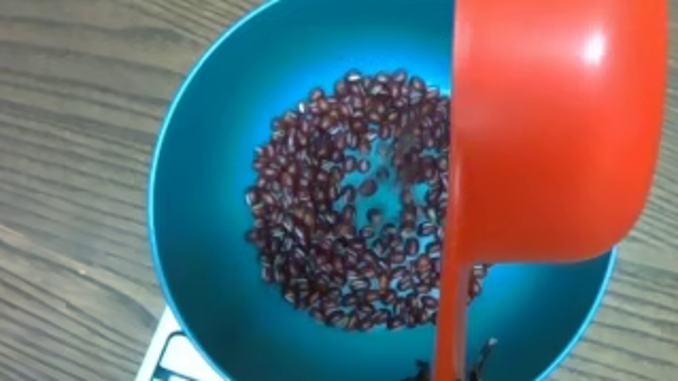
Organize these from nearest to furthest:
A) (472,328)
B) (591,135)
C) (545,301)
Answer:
(591,135), (545,301), (472,328)

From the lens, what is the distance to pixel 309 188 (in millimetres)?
304

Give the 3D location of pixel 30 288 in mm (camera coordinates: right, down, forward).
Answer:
(-138, 44, 348)

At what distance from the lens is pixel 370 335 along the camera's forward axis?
299mm

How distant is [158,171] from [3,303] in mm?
146

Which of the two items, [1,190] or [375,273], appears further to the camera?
[1,190]

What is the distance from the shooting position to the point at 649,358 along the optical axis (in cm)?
33.2

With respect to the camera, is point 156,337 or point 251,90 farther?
point 156,337

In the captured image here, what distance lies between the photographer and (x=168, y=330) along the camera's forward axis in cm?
32.4

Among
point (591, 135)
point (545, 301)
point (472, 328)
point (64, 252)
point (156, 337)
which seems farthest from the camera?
point (64, 252)

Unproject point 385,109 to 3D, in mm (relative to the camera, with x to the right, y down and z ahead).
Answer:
(22, -36, 306)

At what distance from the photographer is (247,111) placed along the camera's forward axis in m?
0.291

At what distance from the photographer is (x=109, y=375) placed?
1.123ft

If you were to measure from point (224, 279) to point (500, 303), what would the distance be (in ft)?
0.370

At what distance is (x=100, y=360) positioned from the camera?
0.343 m

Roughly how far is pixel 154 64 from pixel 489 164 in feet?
0.972

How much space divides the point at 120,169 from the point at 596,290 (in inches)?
9.09

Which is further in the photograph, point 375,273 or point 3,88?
point 3,88

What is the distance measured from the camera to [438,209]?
0.991 ft

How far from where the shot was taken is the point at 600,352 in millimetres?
333

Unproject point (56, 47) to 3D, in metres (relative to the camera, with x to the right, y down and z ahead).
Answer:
(-0.134, -0.070, 0.362)

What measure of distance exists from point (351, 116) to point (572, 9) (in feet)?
0.731
